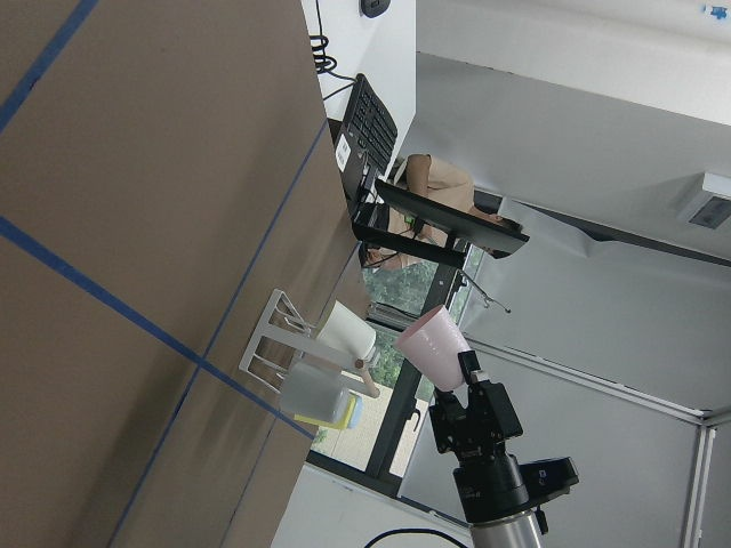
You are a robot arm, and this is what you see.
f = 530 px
Q1. Is pixel (155, 41) further away from the camera than pixel (476, 83)?
A1. no

Q2. Hey, which is nearer the camera, pixel (492, 47) or pixel (388, 37)?
A2. pixel (388, 37)

Q3. Depth estimate for pixel (713, 429), please.
A3. 128 cm.

Q4. Does pixel (11, 206) sit beyond the 80 cm mark from the camera?
A4. no

Q5. In the actual world, pixel (388, 37) is how far from pixel (11, 206)?
A5. I get 111 cm.

Q6. What's the depth to pixel (509, 89)?
A6. 231 cm from the camera.

Q7. how far pixel (713, 429) from pixel (509, 89)
A7. roughly 158 cm

